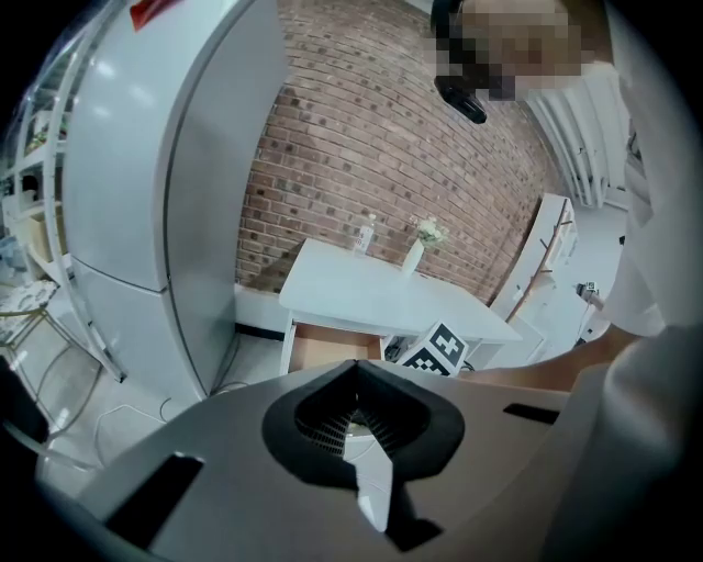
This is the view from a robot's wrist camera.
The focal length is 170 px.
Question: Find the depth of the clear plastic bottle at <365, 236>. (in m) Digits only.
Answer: 0.774

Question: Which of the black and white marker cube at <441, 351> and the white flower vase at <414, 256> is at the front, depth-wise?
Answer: black and white marker cube

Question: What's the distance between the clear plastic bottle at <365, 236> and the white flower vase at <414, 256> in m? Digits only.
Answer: 0.285

